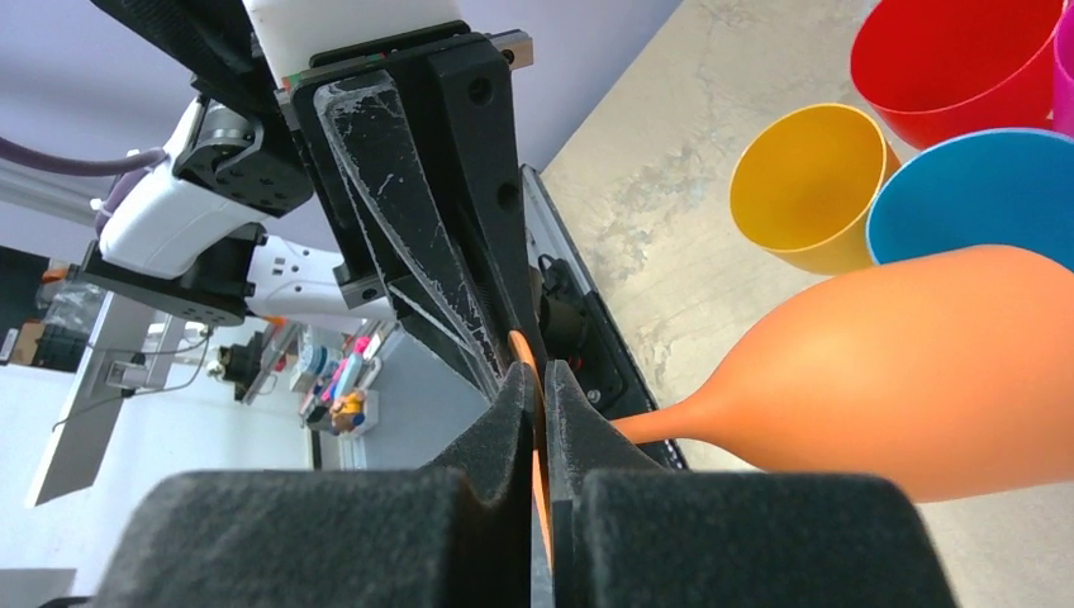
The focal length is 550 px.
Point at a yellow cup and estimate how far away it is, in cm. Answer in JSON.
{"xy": [818, 164], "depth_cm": 32.5}
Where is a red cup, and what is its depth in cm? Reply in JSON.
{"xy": [953, 60], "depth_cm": 29.1}
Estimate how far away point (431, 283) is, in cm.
17.1
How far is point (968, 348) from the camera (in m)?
0.14
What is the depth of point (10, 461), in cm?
205.4
